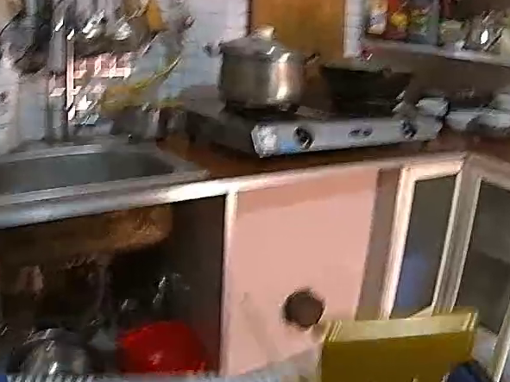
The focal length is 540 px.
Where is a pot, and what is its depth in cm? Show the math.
Position in the image: (261, 74)
Opposite edges: (220, 68), (306, 71)
Size in the image = √((306 - 220)² + (71 - 68)²) = 86 px
True size ≈ 22.9 cm
Distance = focal length × true size / size in the image = 540 × 22.9 / 86 = 143.8 cm
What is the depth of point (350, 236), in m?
1.533
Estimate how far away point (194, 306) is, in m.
1.395
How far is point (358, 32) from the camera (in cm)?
197.6
